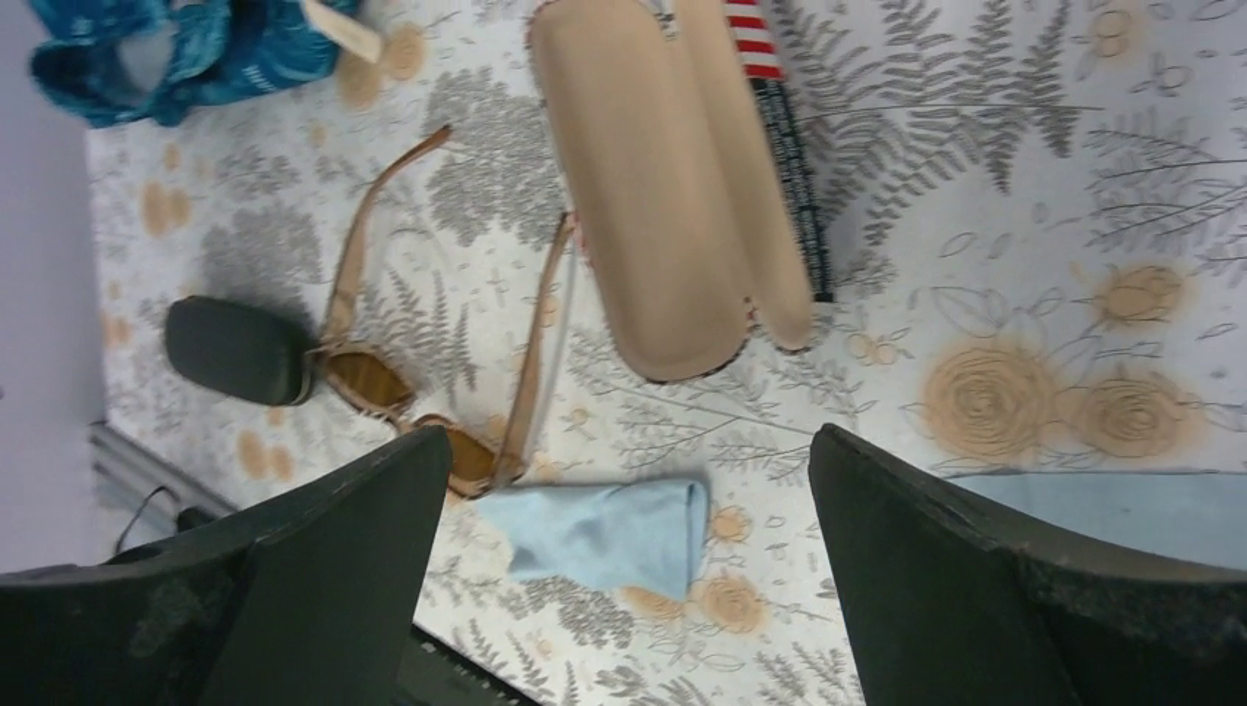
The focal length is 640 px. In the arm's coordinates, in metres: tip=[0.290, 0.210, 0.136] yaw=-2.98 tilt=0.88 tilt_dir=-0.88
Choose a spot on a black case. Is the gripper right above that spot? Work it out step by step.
Black case: at (236, 349)
Where the gripper would land: (797, 365)
Gap right in the image ~ -0.369 m
Gap up in the image ~ -0.014 m (measured in the arm's xy plane; from this camera angle, the point appears above the landing spot)
Image right, in the arm's axes = (cos(yaw), sin(yaw)) = (cos(-2.98), sin(-2.98)) = (-0.987, -0.161)
Image up, in the arm's axes = (-sin(yaw), cos(yaw)) = (0.161, -0.987)
Move = gap right * image right + gap up * image up = -0.369 * (-0.987, -0.161) + (-0.014) * (0.161, -0.987) = (0.362, 0.073) m
New position = tip + move = (0.290, 0.210) + (0.362, 0.073) = (0.652, 0.283) m
Length of the move = sqrt(0.362**2 + 0.073**2) = 0.369 m
Lined up (within 0.02 m)? 0.369 >= 0.02, so no
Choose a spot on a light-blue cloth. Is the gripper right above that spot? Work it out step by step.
Light-blue cloth: at (608, 536)
Where the gripper would land: (797, 365)
Gap right in the image ~ -0.084 m
Gap up in the image ~ -0.088 m
Image right, in the arm's axes = (cos(yaw), sin(yaw)) = (cos(-2.98), sin(-2.98)) = (-0.987, -0.161)
Image up, in the arm's axes = (-sin(yaw), cos(yaw)) = (0.161, -0.987)
Move = gap right * image right + gap up * image up = -0.084 * (-0.987, -0.161) + (-0.088) * (0.161, -0.987) = (0.069, 0.100) m
New position = tip + move = (0.290, 0.210) + (0.069, 0.100) = (0.359, 0.310) m
Length of the move = sqrt(0.069**2 + 0.100**2) = 0.121 m
Lined up (within 0.02 m)? 0.121 >= 0.02, so no
